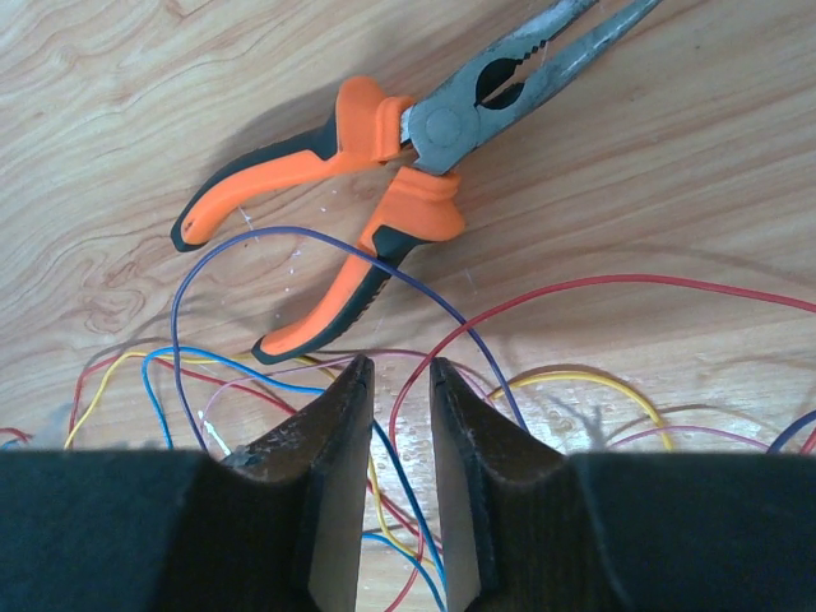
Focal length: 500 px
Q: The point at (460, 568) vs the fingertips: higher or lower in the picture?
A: lower
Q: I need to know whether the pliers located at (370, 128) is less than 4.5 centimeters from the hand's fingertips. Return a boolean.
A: false
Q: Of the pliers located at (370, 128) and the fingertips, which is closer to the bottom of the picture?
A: the fingertips
